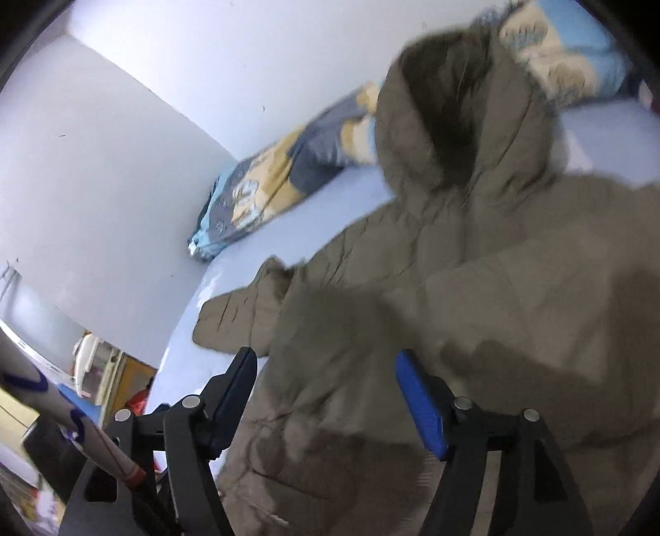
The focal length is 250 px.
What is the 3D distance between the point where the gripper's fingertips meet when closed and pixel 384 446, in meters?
0.111

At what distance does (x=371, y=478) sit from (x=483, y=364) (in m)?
0.127

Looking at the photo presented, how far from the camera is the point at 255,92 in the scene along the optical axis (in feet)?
2.633

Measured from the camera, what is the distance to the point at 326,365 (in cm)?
25.1

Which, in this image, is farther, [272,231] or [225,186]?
[225,186]

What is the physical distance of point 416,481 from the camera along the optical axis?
5.42 inches

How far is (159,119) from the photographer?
840mm

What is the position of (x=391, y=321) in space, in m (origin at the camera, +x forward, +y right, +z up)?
(0.237, 0.063, -0.036)

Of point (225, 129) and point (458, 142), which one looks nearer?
point (458, 142)

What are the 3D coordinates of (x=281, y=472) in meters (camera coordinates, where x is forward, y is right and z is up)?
(0.213, -0.048, -0.201)

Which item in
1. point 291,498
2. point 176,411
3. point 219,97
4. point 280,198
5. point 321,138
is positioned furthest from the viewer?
point 219,97

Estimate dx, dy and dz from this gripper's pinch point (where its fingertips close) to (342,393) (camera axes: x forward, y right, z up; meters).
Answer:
(0.096, 0.015, -0.067)

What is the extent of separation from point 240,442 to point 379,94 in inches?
19.15

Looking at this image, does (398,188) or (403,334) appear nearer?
(403,334)

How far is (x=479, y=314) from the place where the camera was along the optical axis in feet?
0.565

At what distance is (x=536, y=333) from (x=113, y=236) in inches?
45.35

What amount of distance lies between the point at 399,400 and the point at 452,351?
6.0cm

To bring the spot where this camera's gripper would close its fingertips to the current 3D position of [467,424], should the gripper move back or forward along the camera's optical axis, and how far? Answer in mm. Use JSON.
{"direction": "back", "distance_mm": 68}

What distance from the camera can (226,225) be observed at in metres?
0.782

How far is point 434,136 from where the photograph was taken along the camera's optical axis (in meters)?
0.274

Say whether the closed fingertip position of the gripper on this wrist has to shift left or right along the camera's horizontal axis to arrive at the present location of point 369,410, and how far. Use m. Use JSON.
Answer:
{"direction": "right", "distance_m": 0.037}

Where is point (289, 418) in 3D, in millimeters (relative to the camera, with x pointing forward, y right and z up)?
(247, -39, -145)

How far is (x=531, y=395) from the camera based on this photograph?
12.0cm

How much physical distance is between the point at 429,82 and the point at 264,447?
1.675ft

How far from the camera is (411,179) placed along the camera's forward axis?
277mm

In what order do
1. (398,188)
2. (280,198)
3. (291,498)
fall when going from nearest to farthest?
1. (291,498)
2. (398,188)
3. (280,198)

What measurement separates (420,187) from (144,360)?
3.406 ft
